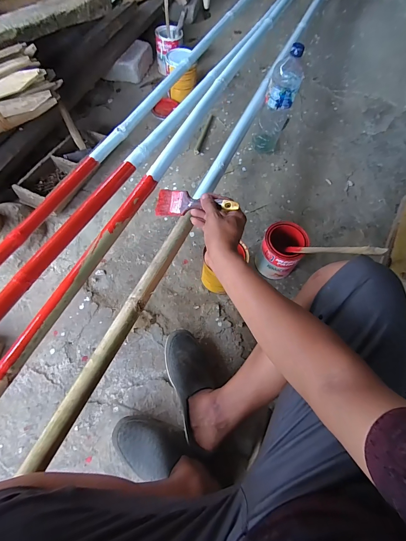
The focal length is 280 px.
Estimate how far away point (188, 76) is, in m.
0.951
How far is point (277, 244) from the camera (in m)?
0.702
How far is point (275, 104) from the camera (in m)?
0.803
